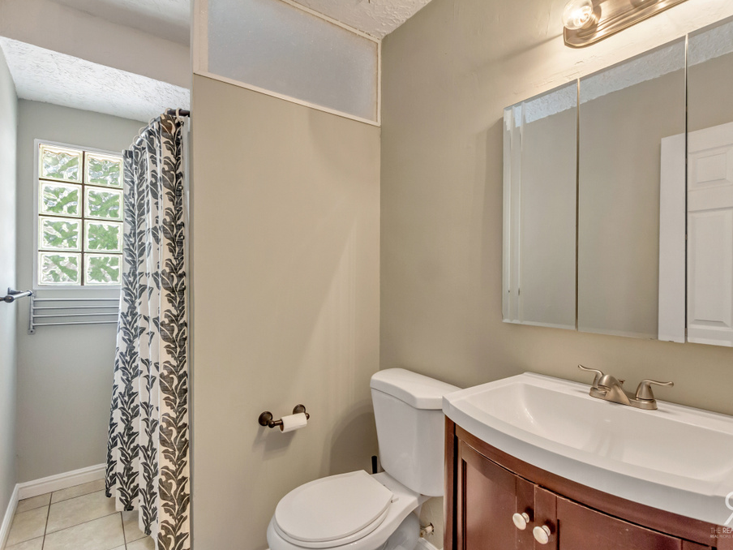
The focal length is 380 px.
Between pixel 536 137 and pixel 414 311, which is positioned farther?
pixel 414 311

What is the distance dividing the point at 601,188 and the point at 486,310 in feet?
1.88

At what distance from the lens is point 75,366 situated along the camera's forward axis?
237cm

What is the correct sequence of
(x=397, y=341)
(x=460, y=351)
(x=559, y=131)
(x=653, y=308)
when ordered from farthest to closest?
(x=397, y=341) > (x=460, y=351) > (x=559, y=131) > (x=653, y=308)

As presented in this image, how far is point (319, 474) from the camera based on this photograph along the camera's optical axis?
1.83m

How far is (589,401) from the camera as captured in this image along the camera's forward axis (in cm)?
102

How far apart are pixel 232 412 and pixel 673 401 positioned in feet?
4.97

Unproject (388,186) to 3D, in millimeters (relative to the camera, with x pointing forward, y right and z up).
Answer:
(1961, 117, 455)

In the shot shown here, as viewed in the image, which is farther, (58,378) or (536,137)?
(58,378)

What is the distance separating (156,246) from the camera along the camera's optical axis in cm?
173

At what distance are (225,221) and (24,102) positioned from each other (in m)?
1.71

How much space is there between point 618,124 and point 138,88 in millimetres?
2328

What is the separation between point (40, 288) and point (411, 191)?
87.4 inches

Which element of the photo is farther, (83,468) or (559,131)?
(83,468)

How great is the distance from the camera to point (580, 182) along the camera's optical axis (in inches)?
46.1

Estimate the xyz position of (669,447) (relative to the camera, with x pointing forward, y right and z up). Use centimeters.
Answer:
(86, 70, -40)

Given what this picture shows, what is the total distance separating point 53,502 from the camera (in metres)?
2.22

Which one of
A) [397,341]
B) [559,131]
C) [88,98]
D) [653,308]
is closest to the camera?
[653,308]

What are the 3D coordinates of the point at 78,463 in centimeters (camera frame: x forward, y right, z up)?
(240, -177, -116)

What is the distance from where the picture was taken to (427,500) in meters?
1.60

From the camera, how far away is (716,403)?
92 cm

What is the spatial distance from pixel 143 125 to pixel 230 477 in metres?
2.32

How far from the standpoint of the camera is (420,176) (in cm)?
178
